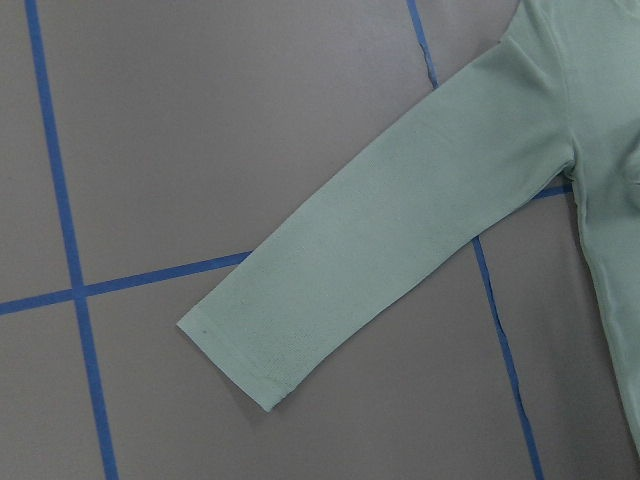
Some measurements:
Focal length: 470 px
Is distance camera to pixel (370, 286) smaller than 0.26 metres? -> nope
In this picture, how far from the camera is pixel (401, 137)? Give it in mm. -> 510 millimetres
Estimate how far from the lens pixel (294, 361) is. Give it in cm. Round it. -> 44 centimetres
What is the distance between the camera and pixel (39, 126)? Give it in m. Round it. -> 0.42 metres
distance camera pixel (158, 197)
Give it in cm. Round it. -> 44 centimetres
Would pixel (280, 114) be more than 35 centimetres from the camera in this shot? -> yep
